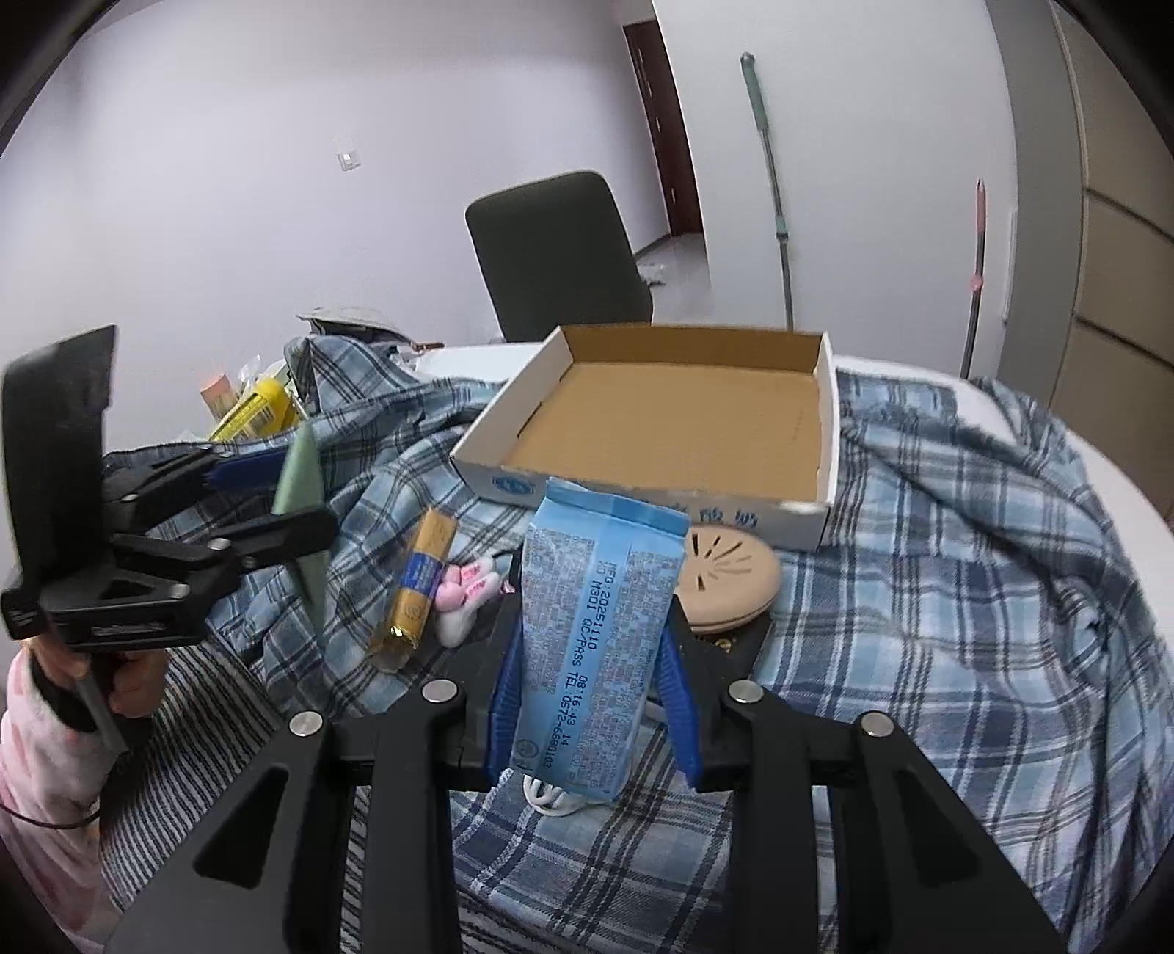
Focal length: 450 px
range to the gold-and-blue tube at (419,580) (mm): 218
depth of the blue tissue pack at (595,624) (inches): 3.9
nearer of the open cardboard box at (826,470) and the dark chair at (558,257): open cardboard box
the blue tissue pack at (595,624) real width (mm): 32
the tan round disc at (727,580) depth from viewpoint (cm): 19.0
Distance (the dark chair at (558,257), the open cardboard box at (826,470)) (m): 0.948
